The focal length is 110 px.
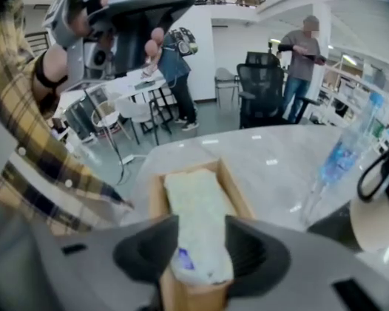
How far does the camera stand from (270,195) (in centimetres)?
18.2

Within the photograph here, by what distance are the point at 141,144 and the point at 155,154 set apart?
1.726m

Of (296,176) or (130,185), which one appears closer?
(296,176)

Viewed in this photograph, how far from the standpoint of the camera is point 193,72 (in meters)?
2.178

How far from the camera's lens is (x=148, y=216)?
0.615 feet

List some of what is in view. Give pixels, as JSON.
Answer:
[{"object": "pale tissue pack", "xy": [197, 221]}]

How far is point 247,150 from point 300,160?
0.151 m

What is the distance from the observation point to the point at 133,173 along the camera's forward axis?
1.374m

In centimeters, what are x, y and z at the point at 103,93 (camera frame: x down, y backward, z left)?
(-150.6, -205.1, 216.7)

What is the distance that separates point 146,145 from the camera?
1798 mm

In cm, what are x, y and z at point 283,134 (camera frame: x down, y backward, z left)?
(-7.3, -30.9, -29.6)

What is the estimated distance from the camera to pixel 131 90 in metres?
1.556

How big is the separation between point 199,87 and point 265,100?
190.8 centimetres

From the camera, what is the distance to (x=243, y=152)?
0.899ft

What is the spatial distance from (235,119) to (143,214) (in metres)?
2.144

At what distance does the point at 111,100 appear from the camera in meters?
1.794

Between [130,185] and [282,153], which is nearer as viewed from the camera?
[282,153]

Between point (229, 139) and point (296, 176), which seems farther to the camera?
point (229, 139)
